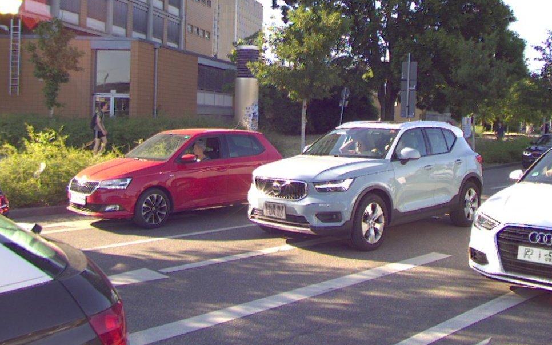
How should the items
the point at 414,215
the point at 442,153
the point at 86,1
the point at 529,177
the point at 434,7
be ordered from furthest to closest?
1. the point at 86,1
2. the point at 434,7
3. the point at 442,153
4. the point at 414,215
5. the point at 529,177

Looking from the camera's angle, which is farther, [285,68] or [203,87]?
[203,87]

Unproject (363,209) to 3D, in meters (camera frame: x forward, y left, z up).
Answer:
(7.07, -1.06, -0.43)

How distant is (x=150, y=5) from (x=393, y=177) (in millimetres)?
47578

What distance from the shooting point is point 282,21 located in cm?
1507

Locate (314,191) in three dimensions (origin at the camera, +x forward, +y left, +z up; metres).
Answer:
(6.99, -0.46, -0.22)

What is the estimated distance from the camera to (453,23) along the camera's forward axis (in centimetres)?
3173

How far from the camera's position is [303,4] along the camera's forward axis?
575 inches

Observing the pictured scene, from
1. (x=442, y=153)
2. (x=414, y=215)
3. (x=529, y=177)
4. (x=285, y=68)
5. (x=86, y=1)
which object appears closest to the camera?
(x=529, y=177)

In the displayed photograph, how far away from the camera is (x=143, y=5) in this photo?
164 ft

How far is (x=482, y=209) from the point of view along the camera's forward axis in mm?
5704

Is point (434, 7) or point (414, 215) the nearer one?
point (414, 215)

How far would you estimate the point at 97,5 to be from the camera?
43241mm

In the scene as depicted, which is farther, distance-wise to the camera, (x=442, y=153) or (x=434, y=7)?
(x=434, y=7)

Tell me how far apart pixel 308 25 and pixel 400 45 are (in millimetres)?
17873

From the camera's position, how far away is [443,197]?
8.45 metres

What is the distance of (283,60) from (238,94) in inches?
270

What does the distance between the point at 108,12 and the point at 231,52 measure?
2226cm

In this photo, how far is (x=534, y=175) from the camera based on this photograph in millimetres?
6342

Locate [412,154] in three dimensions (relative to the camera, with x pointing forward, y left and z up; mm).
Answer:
(7732, -1833, 243)

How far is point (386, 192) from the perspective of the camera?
24.6ft

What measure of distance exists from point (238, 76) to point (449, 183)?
14798mm

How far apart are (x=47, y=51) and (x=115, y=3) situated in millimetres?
26993
